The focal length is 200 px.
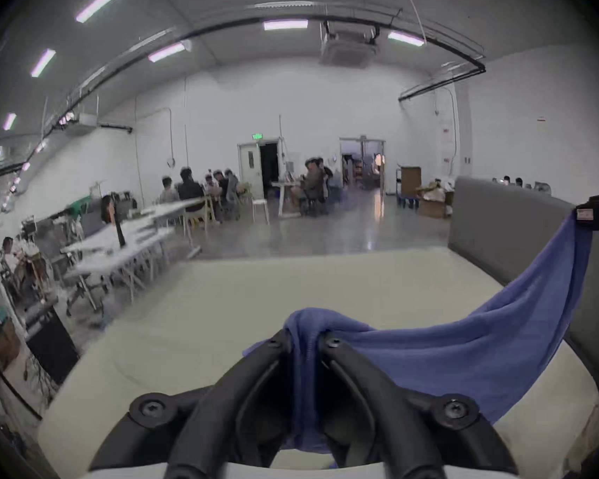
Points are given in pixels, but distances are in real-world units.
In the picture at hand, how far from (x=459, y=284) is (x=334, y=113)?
6.779 meters

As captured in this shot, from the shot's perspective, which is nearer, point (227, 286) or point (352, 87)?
point (227, 286)

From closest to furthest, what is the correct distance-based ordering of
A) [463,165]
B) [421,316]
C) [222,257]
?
[421,316], [222,257], [463,165]

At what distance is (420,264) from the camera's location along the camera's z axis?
1.048 meters

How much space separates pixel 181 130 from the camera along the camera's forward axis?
5.796 m

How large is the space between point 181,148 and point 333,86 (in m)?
5.844

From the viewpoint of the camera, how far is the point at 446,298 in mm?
721

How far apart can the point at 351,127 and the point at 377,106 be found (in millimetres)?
1309

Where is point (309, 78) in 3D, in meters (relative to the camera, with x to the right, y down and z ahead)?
(0.319, -5.510, 5.380)

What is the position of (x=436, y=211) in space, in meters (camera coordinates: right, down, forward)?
(3.090, -0.639, 3.819)

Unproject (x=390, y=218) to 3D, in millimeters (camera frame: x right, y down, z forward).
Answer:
(2021, -480, 4128)

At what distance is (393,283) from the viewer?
89.9cm

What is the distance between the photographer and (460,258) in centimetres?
104.0

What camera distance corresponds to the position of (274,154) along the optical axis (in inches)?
248.28

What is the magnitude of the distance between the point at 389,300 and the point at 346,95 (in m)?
7.212

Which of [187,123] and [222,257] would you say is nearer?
[222,257]

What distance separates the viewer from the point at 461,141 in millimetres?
4976

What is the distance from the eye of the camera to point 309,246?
9.314 ft

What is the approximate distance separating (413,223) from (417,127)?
4829 millimetres

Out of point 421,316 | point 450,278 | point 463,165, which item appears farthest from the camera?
point 463,165

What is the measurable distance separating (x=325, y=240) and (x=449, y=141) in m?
6.945

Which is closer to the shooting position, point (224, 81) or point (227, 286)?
point (227, 286)

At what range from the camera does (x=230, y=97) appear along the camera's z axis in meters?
5.534
